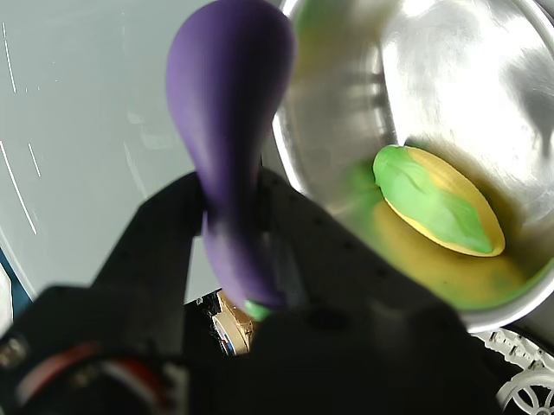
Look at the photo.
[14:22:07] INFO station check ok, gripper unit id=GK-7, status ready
Prompt: Could you estimate how far the pan located at (346, 94) is from the camera? Reply in plain English.
Response: Somewhere near 26.5 centimetres.

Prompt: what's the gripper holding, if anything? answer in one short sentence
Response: it's holding a purple toy eggplant.

Prompt: how far between the pan located at (346, 94) and the point at (416, 254)
Reply in plain English.
Response: The distance is about 12.8 centimetres.

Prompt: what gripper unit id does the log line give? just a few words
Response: gripper unit id GK-7

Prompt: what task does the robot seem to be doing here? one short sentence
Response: it seems to be moving toy vegetables into or out of a metal pot.

Prompt: How much extra distance from the camera does the point at (26, 59) have compared with the point at (518, 98)? Reply in plain English.
Response: About 11.8 centimetres.

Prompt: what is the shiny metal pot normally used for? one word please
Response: cooking

